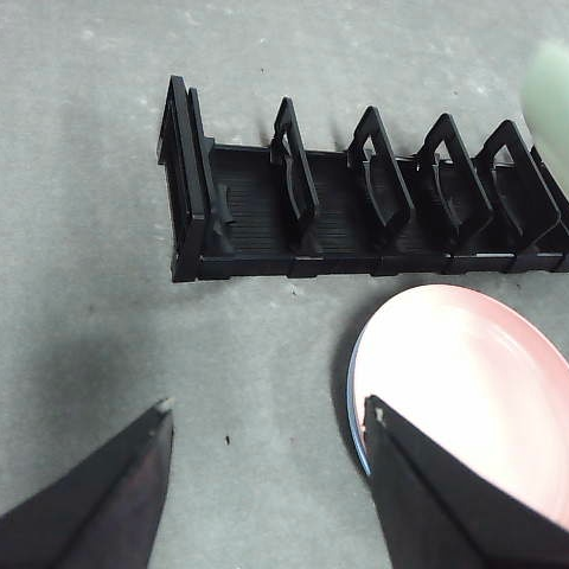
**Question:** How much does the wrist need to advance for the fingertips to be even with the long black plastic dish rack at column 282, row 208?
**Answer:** 12.6 inches.

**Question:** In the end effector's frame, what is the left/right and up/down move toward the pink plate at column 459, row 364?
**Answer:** Right by 5.7 inches, then down by 5.2 inches.

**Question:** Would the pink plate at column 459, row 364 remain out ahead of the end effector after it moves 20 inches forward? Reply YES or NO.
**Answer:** NO.

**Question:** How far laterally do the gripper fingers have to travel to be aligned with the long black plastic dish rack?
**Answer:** Right by 0.4 inches.

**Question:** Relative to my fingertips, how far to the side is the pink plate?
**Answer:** Right by 5.7 inches.

